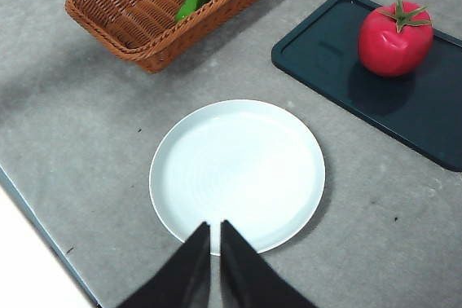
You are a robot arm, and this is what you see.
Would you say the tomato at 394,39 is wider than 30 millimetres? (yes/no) Yes.
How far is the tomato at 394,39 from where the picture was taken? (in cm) 38.6 centimetres.
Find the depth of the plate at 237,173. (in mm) 403 millimetres.
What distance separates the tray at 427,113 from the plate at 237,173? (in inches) 8.5 inches.
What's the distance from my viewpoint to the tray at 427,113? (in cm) 40.1 centimetres.
